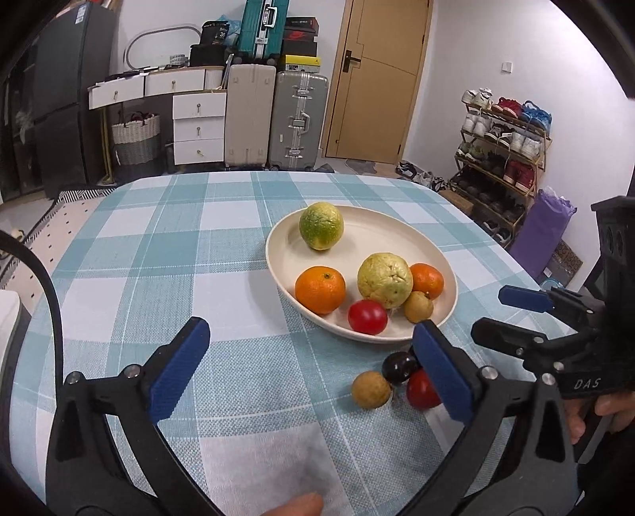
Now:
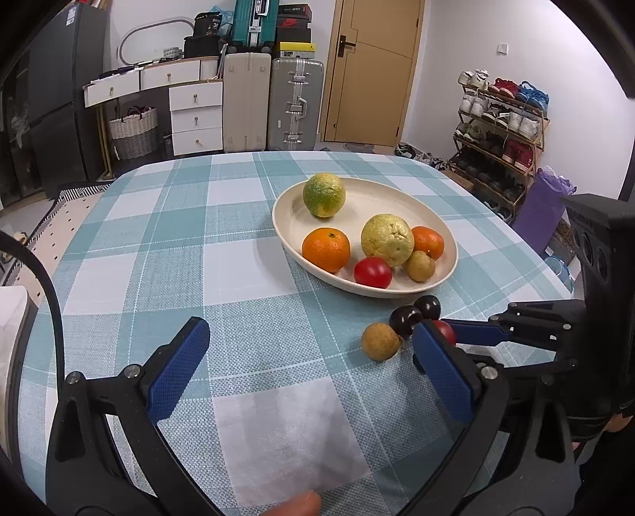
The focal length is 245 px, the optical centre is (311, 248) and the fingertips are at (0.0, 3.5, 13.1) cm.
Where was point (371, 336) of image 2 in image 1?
[361, 387]
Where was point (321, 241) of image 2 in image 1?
[315, 282]
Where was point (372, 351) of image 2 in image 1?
[362, 401]
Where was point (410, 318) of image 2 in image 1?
[404, 366]
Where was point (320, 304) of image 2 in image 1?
[311, 347]
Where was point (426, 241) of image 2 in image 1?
[426, 280]
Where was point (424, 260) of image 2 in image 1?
[422, 302]
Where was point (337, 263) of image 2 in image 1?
[331, 305]
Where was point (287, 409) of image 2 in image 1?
[274, 453]
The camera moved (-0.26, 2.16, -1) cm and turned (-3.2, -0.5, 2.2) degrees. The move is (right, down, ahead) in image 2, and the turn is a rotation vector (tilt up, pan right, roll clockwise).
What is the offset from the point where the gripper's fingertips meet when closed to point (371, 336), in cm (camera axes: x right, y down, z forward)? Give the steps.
Match in image 1: (361, 387)
Lens distortion: too large to triangulate
Depth by eye ≈ 15.4 cm
Right of the camera ≈ 4.1 cm
Down from the camera ≈ 6.0 cm
Offset = (right, down, depth) - fingertips = (4.1, 6.0, 15.4) - (0.0, 3.5, 13.1) = (4.1, 2.5, 2.3) cm
Between the fingers? no
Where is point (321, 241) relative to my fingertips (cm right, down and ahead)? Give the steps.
Match in image 1: (315, 282)
Lens distortion: small
With the camera's turn undone = (315, 282) rotated by (3.2, 0.5, -2.2) degrees = (318, 268)
Shift in y = 268 - 241 = 27 px
Pixels from centre = 268 - 248 = 20 px
Depth = (focal length × move down - pixels from centre × move ahead) / shift = (245 × 2.16 - 20 × (-1)) / 27 = (529.2 - (-20)) / 27 = 549.2 / 27 = 20.3 cm
Right of the camera = (x - centre x) × depth / focal length = (321 - 311) × 20.3 / 245 = 0.8 cm
Down from the camera = (y - centre y) × depth / focal length = (241 - 248) × 20.3 / 245 = -0.6 cm
Offset = (right, down, depth) - fingertips = (0.8, -0.6, 20.3) - (0.0, 3.5, 13.1) = (0.8, -4.1, 7.2) cm
Between the fingers? no
